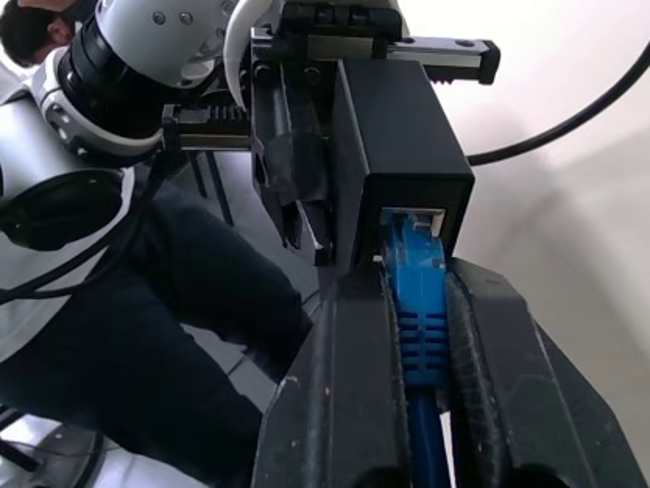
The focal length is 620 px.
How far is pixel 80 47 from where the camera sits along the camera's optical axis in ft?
0.900

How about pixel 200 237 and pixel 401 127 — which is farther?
pixel 200 237

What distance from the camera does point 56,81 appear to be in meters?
0.284

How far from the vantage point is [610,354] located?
0.213m

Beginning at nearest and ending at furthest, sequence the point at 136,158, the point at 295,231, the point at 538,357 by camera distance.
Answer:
the point at 538,357
the point at 295,231
the point at 136,158

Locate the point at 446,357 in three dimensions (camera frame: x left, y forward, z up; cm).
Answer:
(-1.6, 8.1, -1.5)

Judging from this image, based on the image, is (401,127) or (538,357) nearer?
(538,357)

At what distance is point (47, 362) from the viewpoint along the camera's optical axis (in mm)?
706

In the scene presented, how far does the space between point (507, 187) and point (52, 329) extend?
57.3cm

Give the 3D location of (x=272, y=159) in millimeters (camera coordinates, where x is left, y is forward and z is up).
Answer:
(12, 138, 19)

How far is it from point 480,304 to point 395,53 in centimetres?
11.6

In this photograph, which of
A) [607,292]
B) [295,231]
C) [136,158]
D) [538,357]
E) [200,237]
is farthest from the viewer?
[200,237]

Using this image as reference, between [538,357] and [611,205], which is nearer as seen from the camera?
[538,357]

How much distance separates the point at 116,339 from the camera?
735 millimetres

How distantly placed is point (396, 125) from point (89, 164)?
232mm

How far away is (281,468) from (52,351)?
2.348ft

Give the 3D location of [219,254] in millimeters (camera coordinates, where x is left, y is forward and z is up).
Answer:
(150, 885, -15)

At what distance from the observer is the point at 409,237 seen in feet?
0.330

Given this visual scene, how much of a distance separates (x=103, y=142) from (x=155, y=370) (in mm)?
519

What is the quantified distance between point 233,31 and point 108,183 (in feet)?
0.516

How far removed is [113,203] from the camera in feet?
1.040

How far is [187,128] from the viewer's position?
19.3 centimetres

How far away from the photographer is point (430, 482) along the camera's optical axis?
0.245 ft
